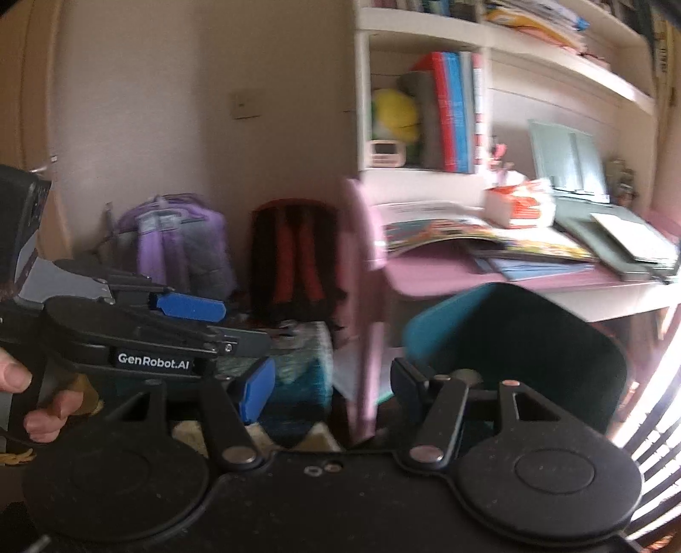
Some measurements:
| depth order the white-and-orange tissue box near (519, 204) vs the grey-green book stand near (566, 157) - farther | The grey-green book stand. |
| the open colourful picture book near (460, 229) depth (from camera) | 0.44 metres. |
| the spot at pixel (96, 132) depth from viewpoint | 0.73 metres. |
| estimated depth of the spot at pixel (454, 428) | 0.07 metres. |
| the spot at pixel (96, 132) ↔ the spot at pixel (243, 181) distance | 0.57 metres. |
| the spot at pixel (563, 280) depth value | 0.39 metres. |
| estimated depth of the spot at pixel (243, 181) | 0.85 metres. |
